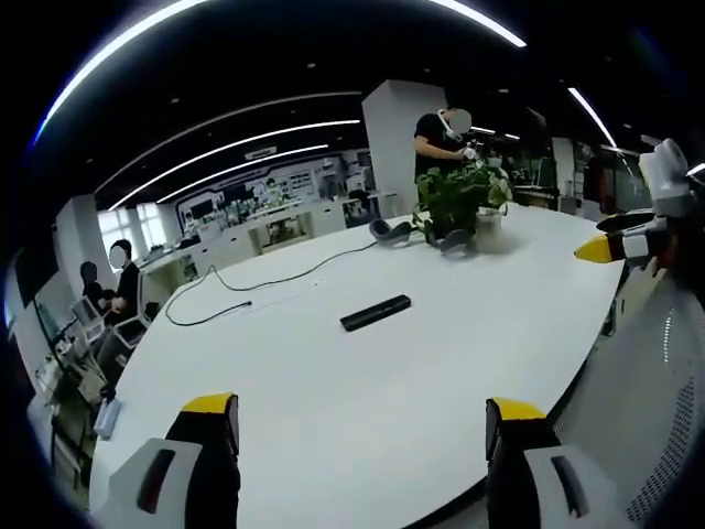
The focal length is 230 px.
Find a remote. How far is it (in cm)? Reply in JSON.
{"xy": [376, 313], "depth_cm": 46.1}
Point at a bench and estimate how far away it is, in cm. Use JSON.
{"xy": [331, 419], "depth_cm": 26.6}
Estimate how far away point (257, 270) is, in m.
0.868
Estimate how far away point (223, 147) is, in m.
3.071
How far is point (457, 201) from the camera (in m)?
0.663
